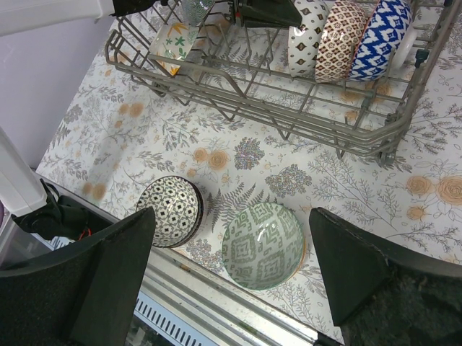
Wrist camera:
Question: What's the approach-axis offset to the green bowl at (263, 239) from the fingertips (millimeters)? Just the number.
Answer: 117

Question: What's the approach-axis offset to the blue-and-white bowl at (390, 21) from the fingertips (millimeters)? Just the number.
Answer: 262

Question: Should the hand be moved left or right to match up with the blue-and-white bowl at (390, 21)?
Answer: right

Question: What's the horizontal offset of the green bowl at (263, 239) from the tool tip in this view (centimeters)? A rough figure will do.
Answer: right by 5

